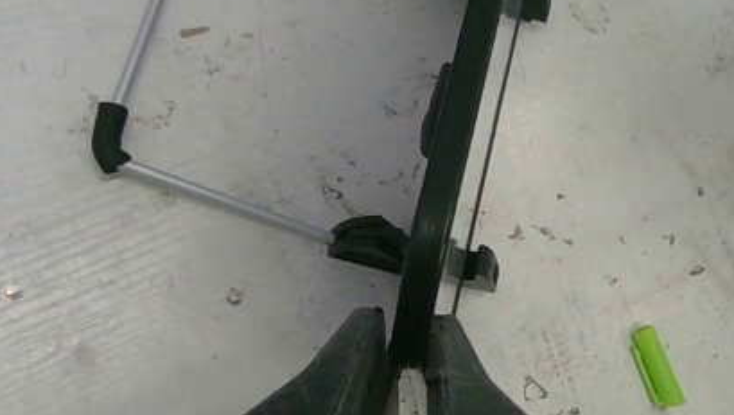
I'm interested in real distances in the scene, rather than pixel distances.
Query: Determine the distance from the spot at (157, 24) to the spot at (429, 381). Roughly is fine.
Result: 255 mm
Query: How far away does the spot at (451, 142) sit from the point where this was shot? Roughly is fine.
Result: 124 mm
Query: Camera-to-spot at (40, 336) range? Roughly is fine.
Result: 282 mm
